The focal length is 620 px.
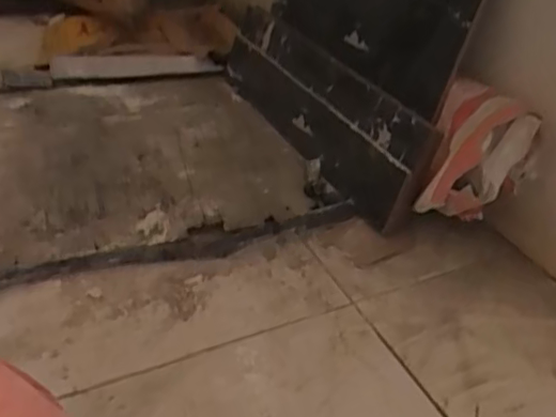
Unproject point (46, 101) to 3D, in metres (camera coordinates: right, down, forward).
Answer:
(-0.409, -0.190, 1.110)

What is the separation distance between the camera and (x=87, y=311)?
0.74 metres

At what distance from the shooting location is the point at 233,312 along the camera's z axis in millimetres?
750

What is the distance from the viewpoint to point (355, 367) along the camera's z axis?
68.6cm

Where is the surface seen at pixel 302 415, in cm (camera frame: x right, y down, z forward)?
(2.4, 21.0, 63.4)

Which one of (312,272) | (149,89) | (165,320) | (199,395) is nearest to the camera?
(199,395)

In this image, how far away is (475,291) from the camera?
803 mm

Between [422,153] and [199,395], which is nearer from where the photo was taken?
[199,395]

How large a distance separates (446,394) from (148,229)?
0.44 metres

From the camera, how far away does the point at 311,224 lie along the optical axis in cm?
88.5

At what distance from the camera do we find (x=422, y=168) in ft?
2.74

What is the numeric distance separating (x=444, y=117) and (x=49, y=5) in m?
0.91

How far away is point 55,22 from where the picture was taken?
137.1 centimetres

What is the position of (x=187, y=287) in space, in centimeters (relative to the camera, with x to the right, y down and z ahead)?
(-11.3, 9.9, 78.6)

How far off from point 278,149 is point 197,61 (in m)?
0.37

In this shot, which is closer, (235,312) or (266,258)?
(235,312)

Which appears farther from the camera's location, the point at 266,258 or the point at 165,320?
the point at 266,258

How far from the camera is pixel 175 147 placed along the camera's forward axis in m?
1.07

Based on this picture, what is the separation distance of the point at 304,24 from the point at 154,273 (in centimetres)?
68.8

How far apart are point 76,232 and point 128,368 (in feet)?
0.77

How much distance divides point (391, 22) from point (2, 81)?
2.163 ft

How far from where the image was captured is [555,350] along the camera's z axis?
70.3 cm

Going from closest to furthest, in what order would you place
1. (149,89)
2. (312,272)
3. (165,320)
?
(165,320), (312,272), (149,89)
